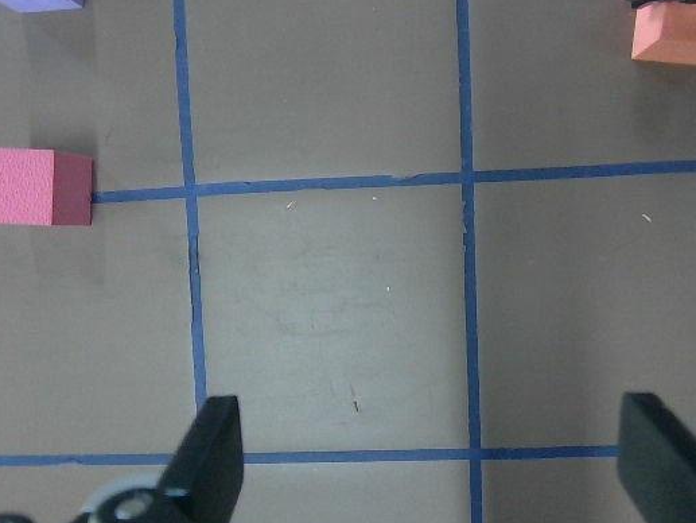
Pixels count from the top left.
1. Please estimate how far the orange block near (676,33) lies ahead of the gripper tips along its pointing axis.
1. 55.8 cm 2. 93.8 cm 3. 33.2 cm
3
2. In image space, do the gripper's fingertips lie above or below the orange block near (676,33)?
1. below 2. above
1
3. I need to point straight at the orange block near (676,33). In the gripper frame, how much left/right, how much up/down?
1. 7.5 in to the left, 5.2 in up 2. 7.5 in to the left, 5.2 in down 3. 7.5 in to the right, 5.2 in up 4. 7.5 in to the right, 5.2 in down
3
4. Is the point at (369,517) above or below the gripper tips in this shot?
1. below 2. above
1
